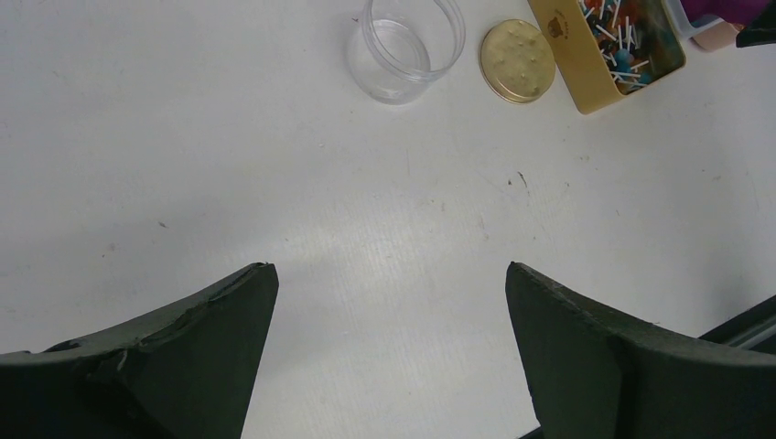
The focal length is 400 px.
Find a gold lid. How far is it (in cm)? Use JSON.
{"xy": [515, 52], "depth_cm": 38.7}
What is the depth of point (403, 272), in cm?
34.1
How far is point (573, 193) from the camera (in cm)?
40.8
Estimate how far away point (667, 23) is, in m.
0.413
